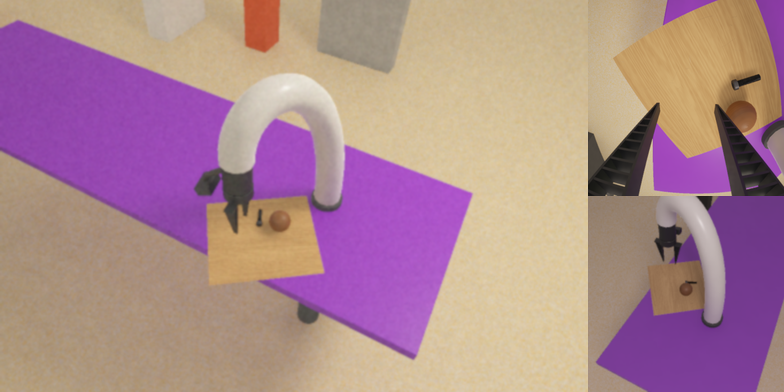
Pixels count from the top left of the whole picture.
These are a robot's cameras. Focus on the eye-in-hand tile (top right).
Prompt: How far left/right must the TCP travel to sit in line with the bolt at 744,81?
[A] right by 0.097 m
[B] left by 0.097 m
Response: A

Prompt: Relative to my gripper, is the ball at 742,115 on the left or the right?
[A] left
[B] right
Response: B

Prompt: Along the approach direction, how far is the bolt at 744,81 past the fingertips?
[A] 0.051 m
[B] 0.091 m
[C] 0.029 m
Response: B

